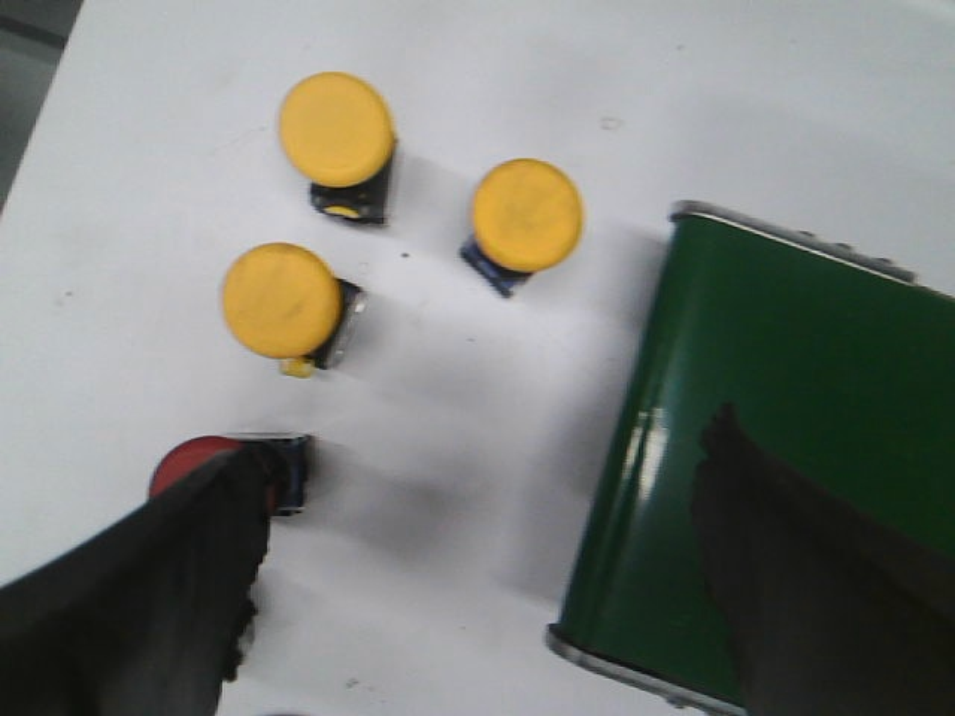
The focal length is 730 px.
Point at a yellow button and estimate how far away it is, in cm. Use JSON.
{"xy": [336, 127], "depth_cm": 24.3}
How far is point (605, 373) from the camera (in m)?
0.314
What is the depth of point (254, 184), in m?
0.315
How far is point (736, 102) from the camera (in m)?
0.326
